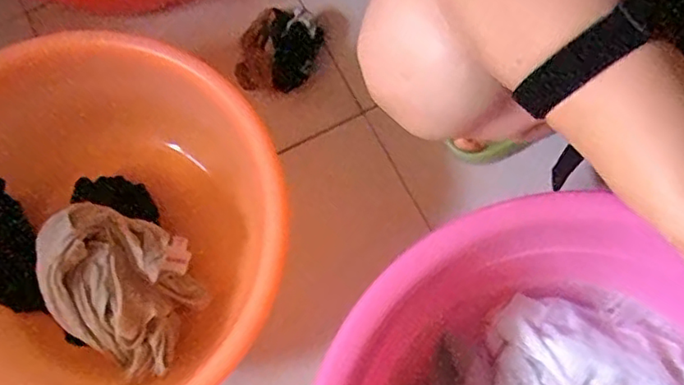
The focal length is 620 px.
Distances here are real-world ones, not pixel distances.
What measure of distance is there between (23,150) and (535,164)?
0.542 meters

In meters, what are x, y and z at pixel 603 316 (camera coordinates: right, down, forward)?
(0.251, 0.119, 0.595)

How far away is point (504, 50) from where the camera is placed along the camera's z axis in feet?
1.017

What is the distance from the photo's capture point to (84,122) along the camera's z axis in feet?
2.262

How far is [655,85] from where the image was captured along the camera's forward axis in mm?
283

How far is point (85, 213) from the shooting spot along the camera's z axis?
1.833 feet

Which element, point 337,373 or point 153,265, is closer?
point 337,373

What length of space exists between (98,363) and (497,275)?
40.4 cm

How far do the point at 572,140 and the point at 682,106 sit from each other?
50 millimetres

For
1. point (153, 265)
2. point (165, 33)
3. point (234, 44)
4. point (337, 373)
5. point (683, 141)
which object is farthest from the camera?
point (234, 44)

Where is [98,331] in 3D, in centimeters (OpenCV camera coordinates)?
(-22.4, 12.8, 57.2)

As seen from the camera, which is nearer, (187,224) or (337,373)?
(337,373)

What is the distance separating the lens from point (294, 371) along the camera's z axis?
65.7 centimetres

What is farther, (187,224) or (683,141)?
(187,224)

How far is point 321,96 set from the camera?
0.720 m

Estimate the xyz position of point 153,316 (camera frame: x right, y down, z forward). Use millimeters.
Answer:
(-173, 113, 572)

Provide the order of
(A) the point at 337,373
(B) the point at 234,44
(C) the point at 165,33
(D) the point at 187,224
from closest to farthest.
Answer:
(A) the point at 337,373 < (D) the point at 187,224 < (C) the point at 165,33 < (B) the point at 234,44

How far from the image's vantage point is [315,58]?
28.39 inches

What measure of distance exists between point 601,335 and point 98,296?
464 mm

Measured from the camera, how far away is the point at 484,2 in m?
0.311

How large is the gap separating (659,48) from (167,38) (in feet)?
1.986

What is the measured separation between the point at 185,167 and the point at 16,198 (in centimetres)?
17.4

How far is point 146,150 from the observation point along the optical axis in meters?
0.696
